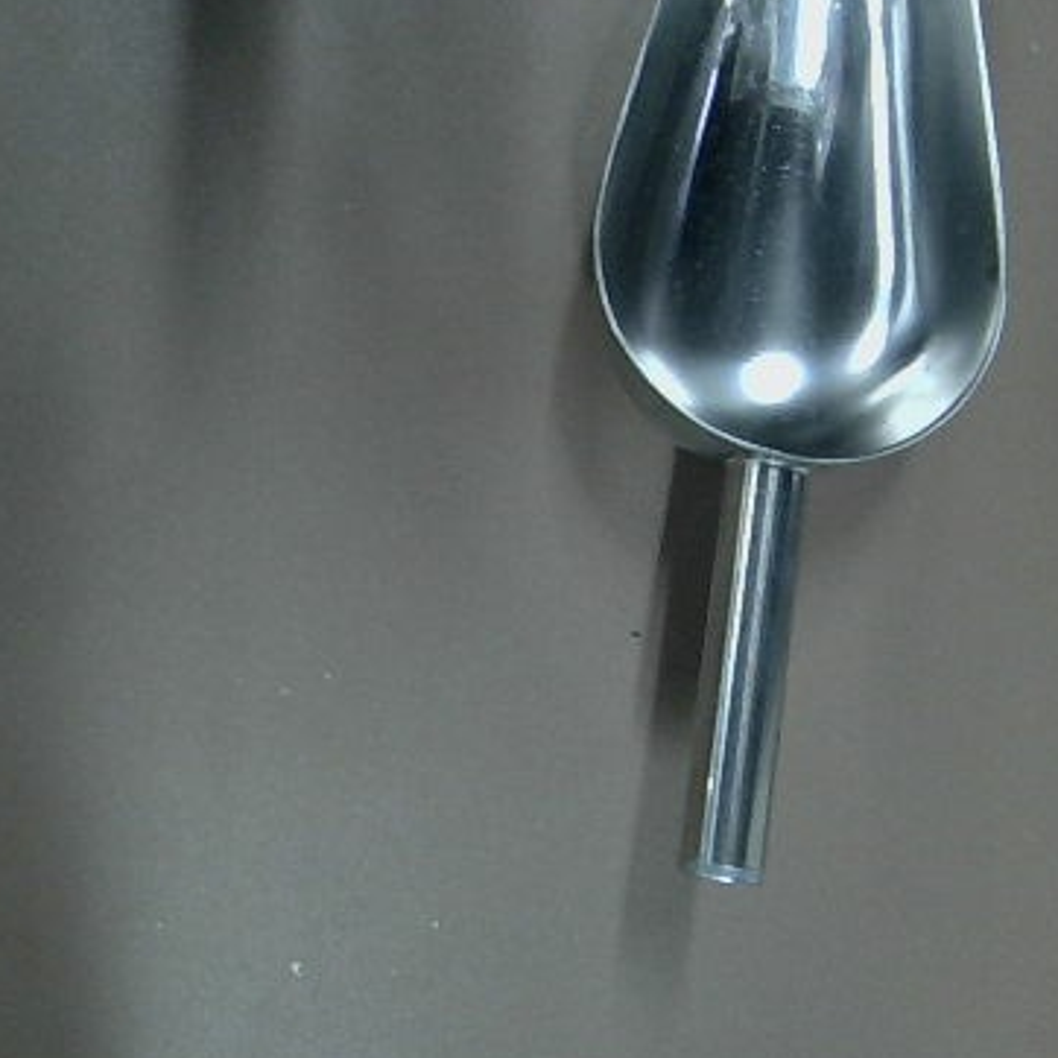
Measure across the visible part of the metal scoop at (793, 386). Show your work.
True size: about 7.9 cm
Opposite edges: (644, 391), (977, 380)
Size in the image = sqrt((977 - 644)^2 + (391 - 380)^2) = 333 px
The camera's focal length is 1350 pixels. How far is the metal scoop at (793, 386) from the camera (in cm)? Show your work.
Depth = focal length * true size / size in the image = 1350 * 7.9 / 333 = 32.0 cm
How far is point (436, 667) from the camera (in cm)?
34.5
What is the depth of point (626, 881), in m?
0.353
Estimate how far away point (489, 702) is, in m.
0.347
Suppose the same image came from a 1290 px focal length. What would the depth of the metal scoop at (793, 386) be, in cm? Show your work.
Depth = focal length * true size / size in the image = 1290 * 7.9 / 333 = 30.6 cm
